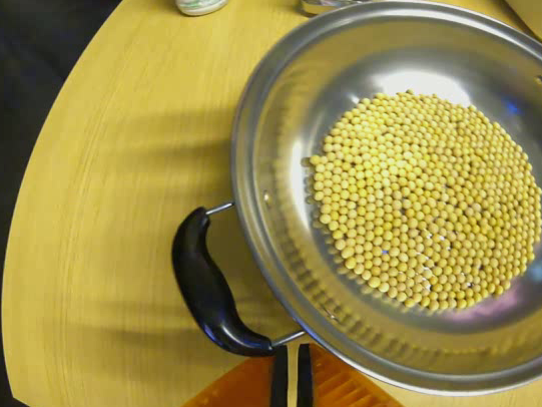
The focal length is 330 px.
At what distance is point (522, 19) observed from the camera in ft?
0.858

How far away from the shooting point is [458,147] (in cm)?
19.7

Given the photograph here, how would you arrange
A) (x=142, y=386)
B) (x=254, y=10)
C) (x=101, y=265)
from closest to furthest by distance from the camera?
(x=142, y=386), (x=101, y=265), (x=254, y=10)

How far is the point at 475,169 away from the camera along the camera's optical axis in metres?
0.191

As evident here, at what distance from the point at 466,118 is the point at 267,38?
204mm

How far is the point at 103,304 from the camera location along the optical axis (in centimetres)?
19.8

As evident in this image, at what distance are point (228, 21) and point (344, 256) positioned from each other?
29.7 cm

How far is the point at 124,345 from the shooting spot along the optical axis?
187 mm

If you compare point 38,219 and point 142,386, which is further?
point 38,219

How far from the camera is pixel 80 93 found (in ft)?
0.895

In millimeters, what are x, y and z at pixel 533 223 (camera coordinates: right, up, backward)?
(187, -16, -175)

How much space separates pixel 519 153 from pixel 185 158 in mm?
256

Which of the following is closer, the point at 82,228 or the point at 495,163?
the point at 495,163

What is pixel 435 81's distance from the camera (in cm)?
20.9

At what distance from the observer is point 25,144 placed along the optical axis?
0.555 meters

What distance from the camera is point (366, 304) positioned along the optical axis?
0.538 ft

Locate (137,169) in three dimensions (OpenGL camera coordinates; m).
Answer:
(-0.103, 0.029, -0.235)

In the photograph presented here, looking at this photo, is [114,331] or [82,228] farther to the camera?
[82,228]

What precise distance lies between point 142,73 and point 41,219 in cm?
17.8

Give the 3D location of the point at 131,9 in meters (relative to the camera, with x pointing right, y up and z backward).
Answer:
(-0.193, 0.291, -0.328)

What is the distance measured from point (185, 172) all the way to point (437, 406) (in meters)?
0.258

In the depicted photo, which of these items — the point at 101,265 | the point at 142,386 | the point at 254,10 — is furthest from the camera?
the point at 254,10
